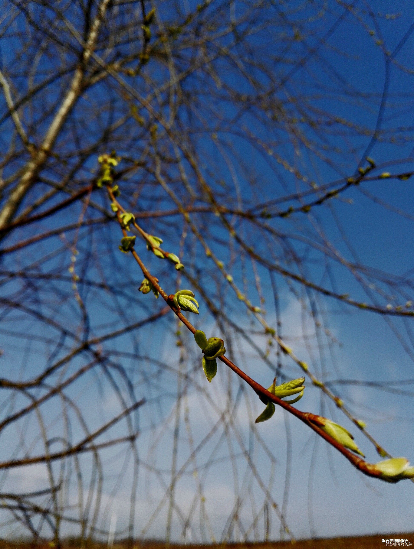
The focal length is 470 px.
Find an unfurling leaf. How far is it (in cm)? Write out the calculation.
Location: (339, 435)
Edges: (319, 418), (364, 456)
Size in pixels = √((364 - 319)² + (456 - 418)²) = 59 px
Actual size ≈ 1.7 cm
Depth = focal length · actual size / size in pixels = 470 · 1.7 / 59 = 13.5 cm
